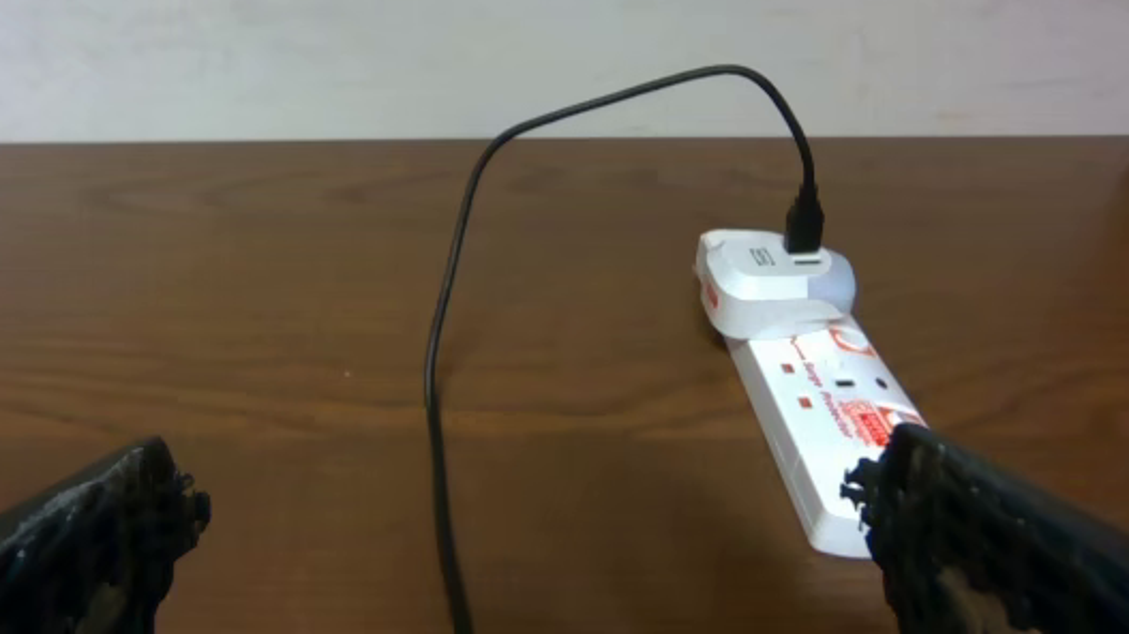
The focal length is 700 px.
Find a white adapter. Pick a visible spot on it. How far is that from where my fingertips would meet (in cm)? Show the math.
Where the fingertips would meet: at (512, 500), depth ≈ 9.5 cm
White adapter: at (832, 405), depth ≈ 30.2 cm
Forward = object depth - fingertip depth = 30.2 - 9.5 = 20.7 cm
Right of the fingertips ≈ 13.9 cm
Down from the fingertips ≈ 3.5 cm
Straight-line distance = sqrt(forward^2 + right^2 + down^2) = sqrt(20.7^2 + 13.9^2 + 3.5^2) = 25.2 cm
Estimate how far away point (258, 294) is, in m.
0.413
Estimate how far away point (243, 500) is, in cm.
28.8
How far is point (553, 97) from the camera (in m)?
0.587
